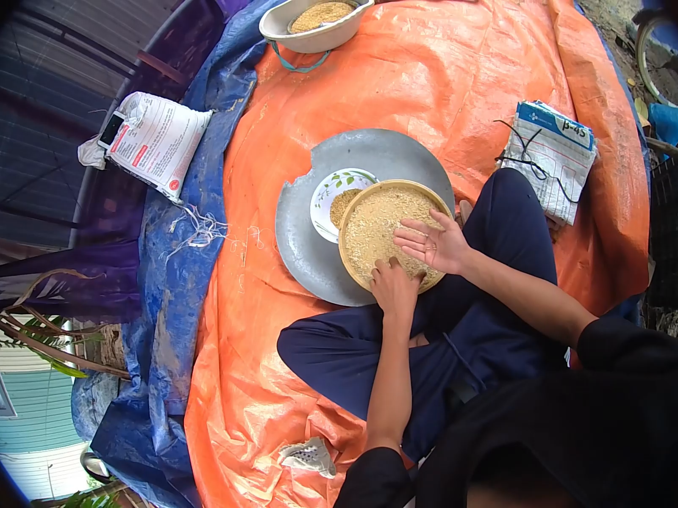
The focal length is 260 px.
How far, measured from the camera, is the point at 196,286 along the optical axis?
32.05 inches

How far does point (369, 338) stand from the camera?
1.753 ft

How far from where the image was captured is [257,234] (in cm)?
80.5

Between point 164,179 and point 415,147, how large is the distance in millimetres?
942

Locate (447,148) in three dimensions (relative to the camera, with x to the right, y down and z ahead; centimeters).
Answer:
(30.2, -29.4, 64.1)

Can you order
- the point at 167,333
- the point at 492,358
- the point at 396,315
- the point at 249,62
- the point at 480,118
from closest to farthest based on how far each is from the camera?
the point at 492,358, the point at 396,315, the point at 480,118, the point at 167,333, the point at 249,62

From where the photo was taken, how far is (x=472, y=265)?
1.393ft

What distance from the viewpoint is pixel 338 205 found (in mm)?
717

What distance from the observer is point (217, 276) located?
879mm

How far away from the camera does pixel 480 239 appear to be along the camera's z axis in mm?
455

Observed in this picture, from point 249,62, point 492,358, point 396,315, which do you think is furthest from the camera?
point 249,62

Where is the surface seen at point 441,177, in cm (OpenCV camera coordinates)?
(26.0, -19.2, 60.5)

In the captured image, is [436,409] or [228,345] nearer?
[436,409]

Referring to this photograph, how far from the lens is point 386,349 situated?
17.60 inches

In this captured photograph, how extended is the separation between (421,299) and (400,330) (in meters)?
0.160

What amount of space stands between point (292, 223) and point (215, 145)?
0.499 meters

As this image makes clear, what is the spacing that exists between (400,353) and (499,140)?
0.626m

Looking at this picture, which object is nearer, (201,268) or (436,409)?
(436,409)

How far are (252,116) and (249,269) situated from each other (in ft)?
1.962

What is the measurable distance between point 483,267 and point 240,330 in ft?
2.503

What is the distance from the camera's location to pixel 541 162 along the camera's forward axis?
0.441 metres

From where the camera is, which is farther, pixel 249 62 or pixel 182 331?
pixel 249 62

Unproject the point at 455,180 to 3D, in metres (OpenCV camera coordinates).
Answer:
(0.309, -0.194, 0.622)
